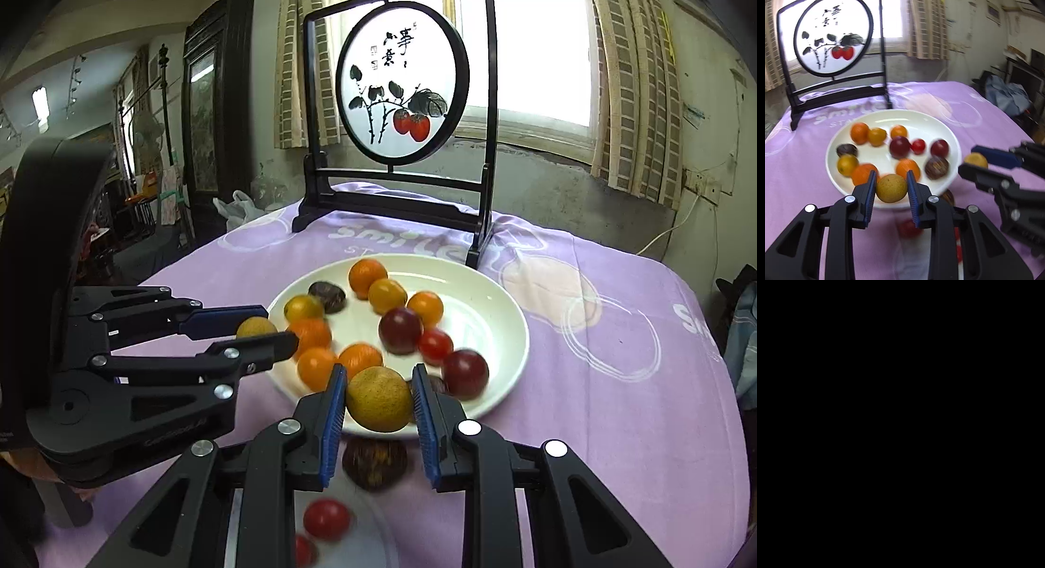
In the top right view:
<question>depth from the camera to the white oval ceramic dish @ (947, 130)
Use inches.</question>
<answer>Roughly 10.9 in.</answer>
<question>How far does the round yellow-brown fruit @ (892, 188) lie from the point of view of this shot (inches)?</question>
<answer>Roughly 3.9 in.</answer>
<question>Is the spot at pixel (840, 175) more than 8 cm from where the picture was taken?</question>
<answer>Yes.</answer>
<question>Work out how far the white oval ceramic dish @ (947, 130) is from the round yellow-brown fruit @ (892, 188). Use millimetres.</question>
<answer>Roughly 213 mm.</answer>
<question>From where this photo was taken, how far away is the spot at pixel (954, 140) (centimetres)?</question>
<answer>Roughly 25.0 cm.</answer>
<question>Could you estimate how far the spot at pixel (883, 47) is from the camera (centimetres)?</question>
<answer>Roughly 33.2 cm.</answer>
